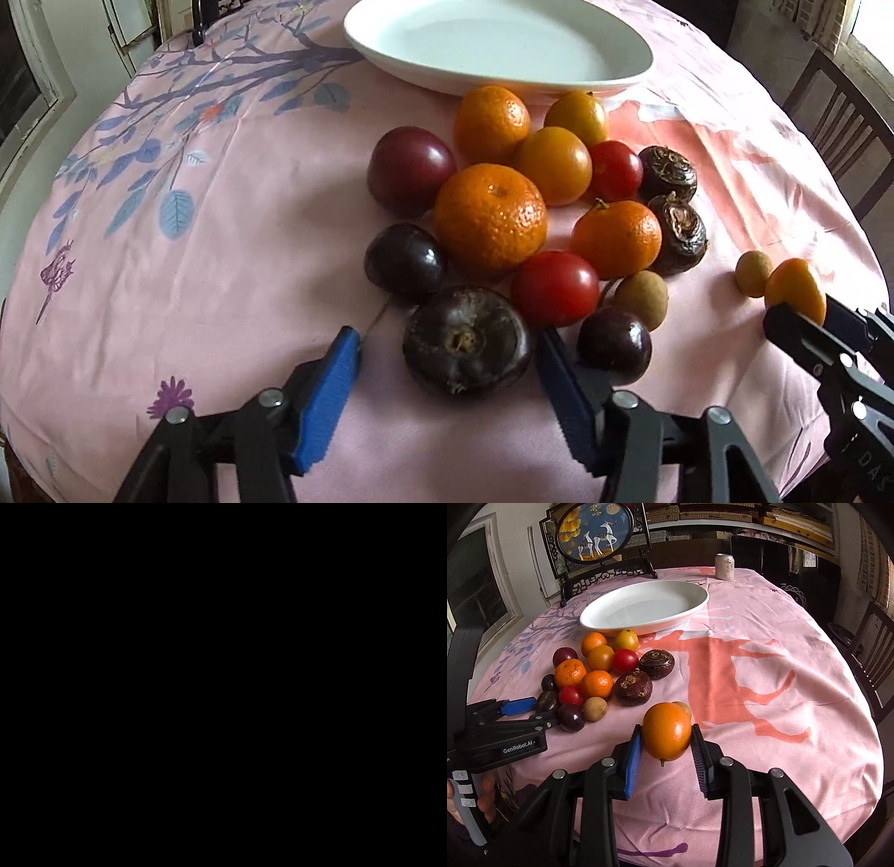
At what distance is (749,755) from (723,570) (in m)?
0.549

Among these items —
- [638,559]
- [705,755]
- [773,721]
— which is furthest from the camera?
[638,559]

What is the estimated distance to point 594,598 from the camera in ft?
1.550

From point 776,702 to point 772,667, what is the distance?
0.158 feet

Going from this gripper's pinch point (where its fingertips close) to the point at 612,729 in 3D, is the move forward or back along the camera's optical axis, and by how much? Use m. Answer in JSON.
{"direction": "forward", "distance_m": 0.029}

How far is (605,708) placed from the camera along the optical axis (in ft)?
0.548

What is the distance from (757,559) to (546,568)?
3.895 metres

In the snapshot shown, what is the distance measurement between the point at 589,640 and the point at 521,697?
15.6 cm

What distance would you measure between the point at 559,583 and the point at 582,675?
1.732m

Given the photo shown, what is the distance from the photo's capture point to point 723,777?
0.068m

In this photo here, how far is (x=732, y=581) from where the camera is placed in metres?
0.408

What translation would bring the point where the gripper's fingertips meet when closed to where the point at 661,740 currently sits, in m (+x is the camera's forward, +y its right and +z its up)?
(-0.030, -0.005, 0.004)

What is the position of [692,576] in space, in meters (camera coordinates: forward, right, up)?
(0.519, 0.086, 0.390)

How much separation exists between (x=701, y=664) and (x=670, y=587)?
0.902ft

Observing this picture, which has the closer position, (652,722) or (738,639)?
(652,722)

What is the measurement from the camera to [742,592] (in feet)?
1.179

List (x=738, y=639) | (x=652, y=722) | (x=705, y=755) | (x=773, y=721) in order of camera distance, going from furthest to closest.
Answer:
(x=738, y=639), (x=773, y=721), (x=652, y=722), (x=705, y=755)

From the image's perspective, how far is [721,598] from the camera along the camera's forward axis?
336 millimetres

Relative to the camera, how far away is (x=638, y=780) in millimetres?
115

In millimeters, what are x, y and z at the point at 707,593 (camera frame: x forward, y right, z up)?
(284, 73, 172)

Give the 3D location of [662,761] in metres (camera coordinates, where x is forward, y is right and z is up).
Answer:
(0.102, -0.004, -0.048)

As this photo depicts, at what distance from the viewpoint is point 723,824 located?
43 mm

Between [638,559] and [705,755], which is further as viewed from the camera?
[638,559]

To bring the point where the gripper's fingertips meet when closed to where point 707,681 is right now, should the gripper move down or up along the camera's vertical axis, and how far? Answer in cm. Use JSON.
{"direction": "up", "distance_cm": 4.2}

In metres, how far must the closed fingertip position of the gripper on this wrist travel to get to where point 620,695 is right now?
0.067

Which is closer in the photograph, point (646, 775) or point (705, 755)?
point (705, 755)

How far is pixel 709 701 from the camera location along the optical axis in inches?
6.61
